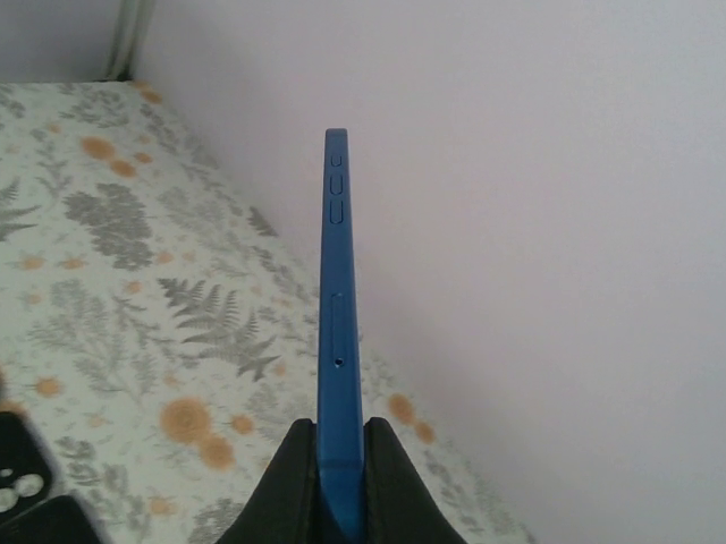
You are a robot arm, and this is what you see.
(1) From the viewpoint of this shot, is the spot at (311, 387) under 0.35 m away?
Solution: Nope
(2) From the viewpoint of this shot, is the spot at (635, 197) under 0.2 m away?
Solution: Nope
(3) From the viewpoint of this shot, is the spot at (171, 59) under 0.96 m away?
Solution: Yep
(4) From the viewpoint of this shot, is the spot at (666, 244) under 0.65 m away?
Solution: Yep
(5) From the viewpoint of this shot, is the spot at (494, 142) under 0.2 m away?
Solution: Nope
(6) From the viewpoint of this shot, is the spot at (152, 455) under 0.3 m away?
Solution: Nope
